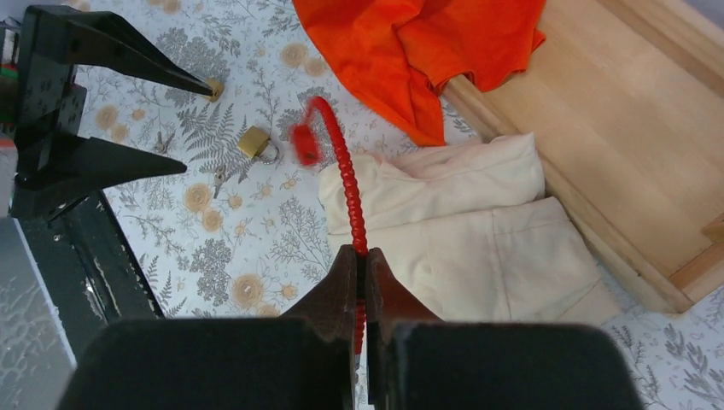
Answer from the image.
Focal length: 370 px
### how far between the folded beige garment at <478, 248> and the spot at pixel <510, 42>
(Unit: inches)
They're about 10.4 inches apart.

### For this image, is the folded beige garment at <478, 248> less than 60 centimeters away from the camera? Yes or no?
Yes.

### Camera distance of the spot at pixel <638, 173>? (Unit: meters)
The spot at pixel <638, 173> sits about 0.399 meters away.

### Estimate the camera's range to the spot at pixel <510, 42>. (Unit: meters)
0.439 meters from the camera.

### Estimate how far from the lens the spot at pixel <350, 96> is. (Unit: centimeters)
Somewhere near 48.7 centimeters.

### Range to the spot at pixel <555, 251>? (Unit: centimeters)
Roughly 35.7 centimeters.

